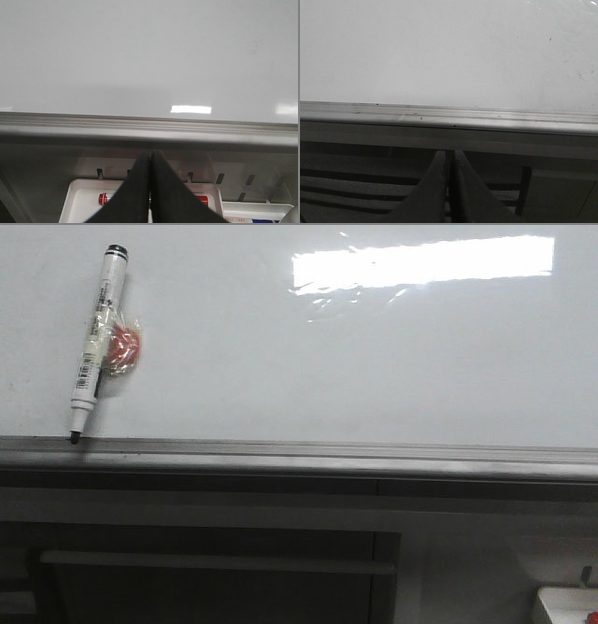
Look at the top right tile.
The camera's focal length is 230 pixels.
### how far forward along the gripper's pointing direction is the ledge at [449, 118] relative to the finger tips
~10.8 cm

